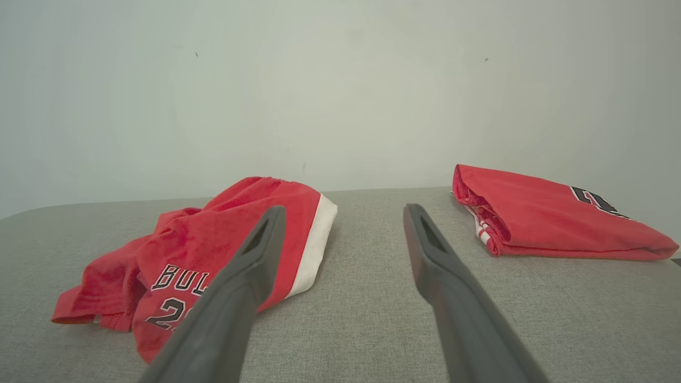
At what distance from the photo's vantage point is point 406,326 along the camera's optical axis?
238 millimetres

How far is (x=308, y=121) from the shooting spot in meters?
0.645

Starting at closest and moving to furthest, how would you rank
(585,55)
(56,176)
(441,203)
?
(441,203) < (585,55) < (56,176)

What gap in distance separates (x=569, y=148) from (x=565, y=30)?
0.244 metres

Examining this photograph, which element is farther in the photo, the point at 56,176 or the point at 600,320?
the point at 56,176

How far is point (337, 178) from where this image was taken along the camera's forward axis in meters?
0.687

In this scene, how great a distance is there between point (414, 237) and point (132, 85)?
765 mm

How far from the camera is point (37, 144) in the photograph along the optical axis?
27.99 inches

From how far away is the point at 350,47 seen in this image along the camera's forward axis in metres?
0.587

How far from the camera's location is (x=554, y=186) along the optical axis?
1.287 ft

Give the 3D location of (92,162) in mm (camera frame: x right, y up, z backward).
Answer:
(-597, 70, -718)

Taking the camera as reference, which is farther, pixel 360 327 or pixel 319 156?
pixel 319 156

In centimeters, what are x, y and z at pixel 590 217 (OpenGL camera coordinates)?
(29.2, -3.0, -31.8)

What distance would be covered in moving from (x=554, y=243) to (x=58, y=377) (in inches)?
18.55

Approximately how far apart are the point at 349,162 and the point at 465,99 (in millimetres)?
279

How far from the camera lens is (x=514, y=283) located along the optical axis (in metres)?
0.269

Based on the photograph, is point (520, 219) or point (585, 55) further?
point (585, 55)

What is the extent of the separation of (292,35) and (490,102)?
0.424 metres

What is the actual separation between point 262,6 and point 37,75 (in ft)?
1.767

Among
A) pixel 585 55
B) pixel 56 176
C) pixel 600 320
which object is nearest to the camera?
pixel 600 320

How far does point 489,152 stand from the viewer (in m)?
0.638

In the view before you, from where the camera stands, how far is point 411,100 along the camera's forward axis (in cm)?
61.3

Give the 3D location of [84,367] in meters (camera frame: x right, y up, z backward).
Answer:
(-0.208, -0.142, -0.228)
